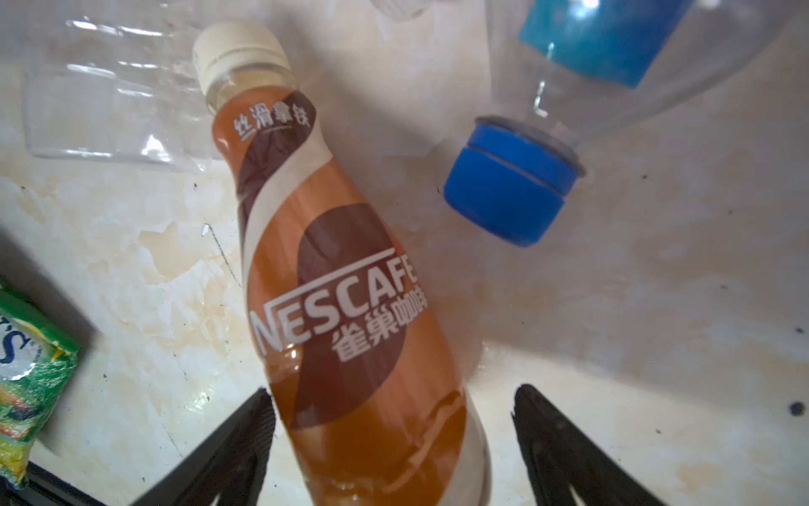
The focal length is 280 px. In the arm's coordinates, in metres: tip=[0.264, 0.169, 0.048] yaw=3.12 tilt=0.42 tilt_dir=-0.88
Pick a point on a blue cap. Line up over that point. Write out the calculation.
Blue cap: pixel (508, 184)
Where the gripper would land: (389, 402)
Offset right in the picture: about 0.033 m
Offset up in the picture: about 0.067 m
Picture right, in the arm's axes = (cos(yaw), sin(yaw)) = (cos(3.12), sin(3.12)) = (-1.000, 0.022)
Picture up, in the arm's axes = (-sin(yaw), cos(yaw)) = (-0.022, -1.000)
Move = offset right * picture right + offset up * picture up = 0.033 * (-1.000, 0.022) + 0.067 * (-0.022, -1.000) = (-0.034, -0.066) m
Target = tip + move = (0.264, 0.169) + (-0.034, -0.066) = (0.230, 0.103) m
Length of the move = sqrt((-0.034)^2 + (-0.066)^2) = 0.074 m
Lined up already (within 0.02 m)? 0.074 >= 0.02, so no
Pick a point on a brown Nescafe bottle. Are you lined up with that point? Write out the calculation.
Brown Nescafe bottle: pixel (350, 285)
Where the gripper would land: (389, 402)
Offset right in the picture: about -0.007 m
Offset up in the picture: about 0.041 m
Picture right, in the arm's axes = (cos(yaw), sin(yaw)) = (cos(3.12), sin(3.12)) = (-1.000, 0.022)
Picture up, in the arm's axes = (-sin(yaw), cos(yaw)) = (-0.022, -1.000)
Move = offset right * picture right + offset up * picture up = -0.007 * (-1.000, 0.022) + 0.041 * (-0.022, -1.000) = (0.006, -0.041) m
Target = tip + move = (0.264, 0.169) + (0.006, -0.041) = (0.270, 0.128) m
Length of the move = sqrt(0.006^2 + (-0.041)^2) = 0.041 m
Lined up (within 0.02 m)? 0.041 >= 0.02, so no
